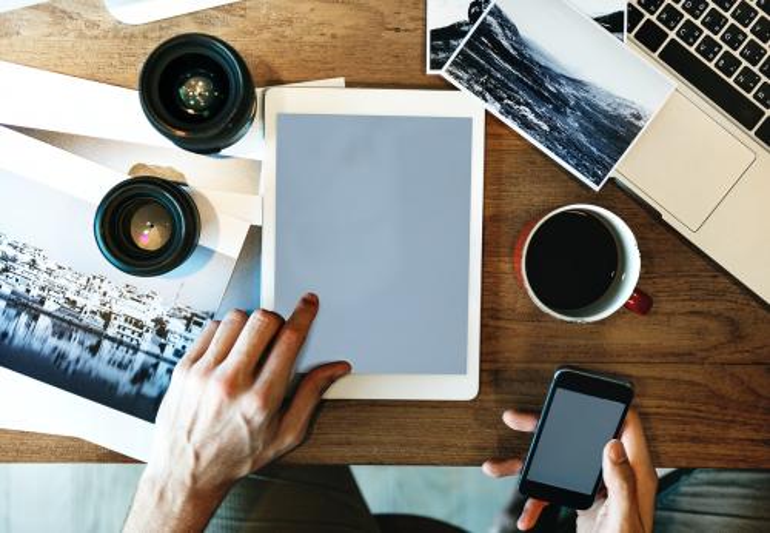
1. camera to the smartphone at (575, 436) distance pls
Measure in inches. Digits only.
35.4
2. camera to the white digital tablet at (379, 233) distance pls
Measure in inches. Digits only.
35.9
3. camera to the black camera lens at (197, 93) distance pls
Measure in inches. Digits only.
34.4
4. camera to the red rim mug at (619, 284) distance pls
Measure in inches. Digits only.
34.6
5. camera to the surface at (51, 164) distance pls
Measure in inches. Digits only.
35.8
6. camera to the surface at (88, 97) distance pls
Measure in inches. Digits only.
35.7
